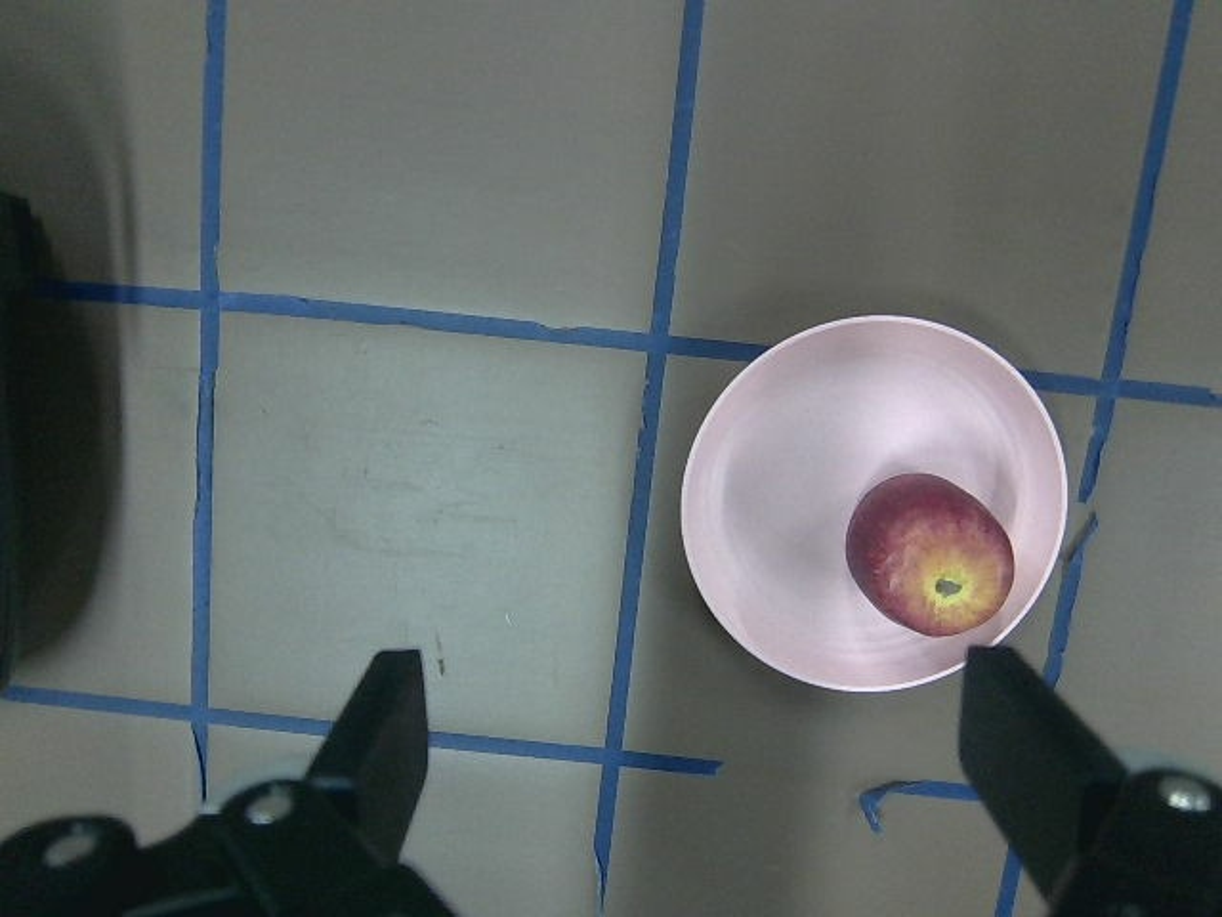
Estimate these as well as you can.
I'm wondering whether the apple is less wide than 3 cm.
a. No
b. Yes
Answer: a.
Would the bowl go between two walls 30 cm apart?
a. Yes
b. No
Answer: a.
